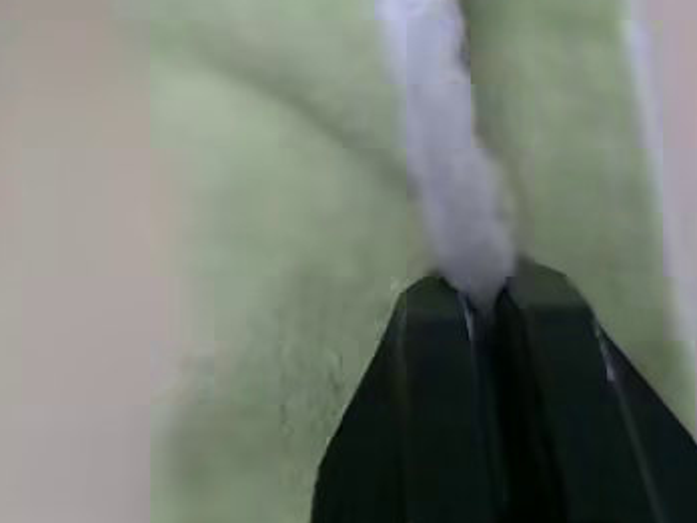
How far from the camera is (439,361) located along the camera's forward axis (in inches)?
2.75

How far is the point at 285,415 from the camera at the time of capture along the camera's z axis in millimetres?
98

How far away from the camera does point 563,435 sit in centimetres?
6.2

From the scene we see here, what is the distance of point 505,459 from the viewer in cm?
6.9

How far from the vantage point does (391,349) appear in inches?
3.05

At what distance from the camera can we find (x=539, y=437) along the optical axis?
64mm

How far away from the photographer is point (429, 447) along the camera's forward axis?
0.207ft

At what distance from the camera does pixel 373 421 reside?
0.227 feet

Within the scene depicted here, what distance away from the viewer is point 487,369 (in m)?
0.073
